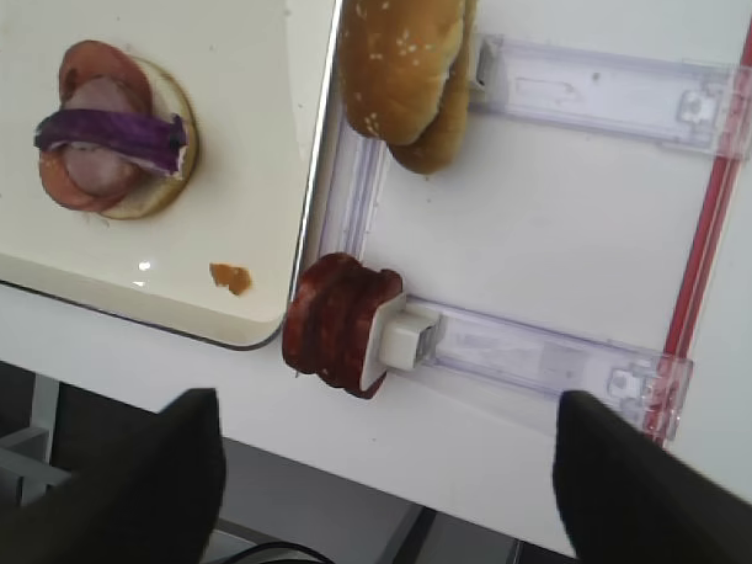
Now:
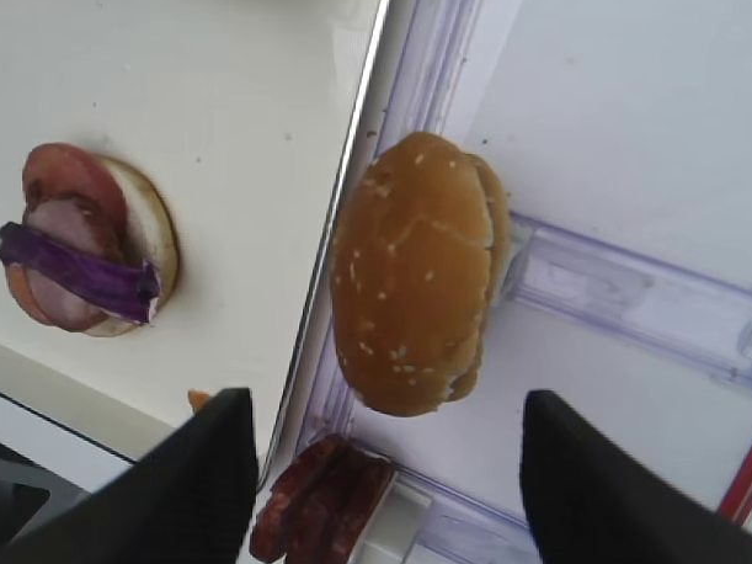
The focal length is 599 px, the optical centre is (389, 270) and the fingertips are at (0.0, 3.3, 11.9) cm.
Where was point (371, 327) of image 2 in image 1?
[378, 36]
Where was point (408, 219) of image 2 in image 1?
out of view
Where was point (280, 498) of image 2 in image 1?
[307, 290]
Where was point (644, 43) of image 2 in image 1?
out of view
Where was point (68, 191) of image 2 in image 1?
[101, 74]
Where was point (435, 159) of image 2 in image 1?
out of view
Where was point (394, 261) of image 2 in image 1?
out of view
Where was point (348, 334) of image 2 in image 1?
[358, 62]
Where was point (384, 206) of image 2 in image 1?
out of view
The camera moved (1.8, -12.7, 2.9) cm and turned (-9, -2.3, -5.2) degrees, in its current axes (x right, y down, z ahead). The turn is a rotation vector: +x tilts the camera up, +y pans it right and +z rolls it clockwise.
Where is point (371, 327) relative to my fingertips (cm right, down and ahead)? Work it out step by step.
Match in image 1: (378, 36)
Lens distortion: small
With the camera's turn undone = (378, 36) rotated by (9, 2.3, 5.2) degrees = (430, -80)
Parallax in y = -80 − 327 = -407 px
Pixels from centre = -80 − 270 = -350 px
Depth = (focal length × move down − pixels from centre × move ahead) ÷ parallax = (599 × (-12.7) − (-350) × 2.9) ÷ (-407) = (-7607.3 − (-1015)) ÷ (-407) = -6592.3 ÷ (-407) = 16.2 cm
Right of the camera = (x − centre x) × depth ÷ focal length = (371 − 389) × 16.2 ÷ 599 = -0.5 cm
Down from the camera = (y − centre y) × depth ÷ focal length = (327 − 270) × 16.2 ÷ 599 = 1.5 cm
Offset = (right, down, depth) − fingertips = (-0.5, 1.5, 16.2) − (0.0, 3.3, 11.9) = (-0.5, -1.8, 4.3) cm
Between the fingers? no
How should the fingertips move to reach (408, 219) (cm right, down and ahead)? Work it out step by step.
Match in image 1: out of view, so can't triangulate
Estimated depth ≈ 16.0 cm
Right of the camera = (x − centre x) × depth ÷ focal length = (408 − 389) × 16.0 ÷ 599 = 0.5 cm
Down from the camera = (y − centre y) × depth ÷ focal length = (219 − 270) × 16.0 ÷ 599 = -1.4 cm
Offset = (right, down, depth) − fingertips = (0.5, -1.4, 16.0) − (0.0, 3.3, 11.9) = (0.5, -4.7, 4.1) cm
Between the fingers? no
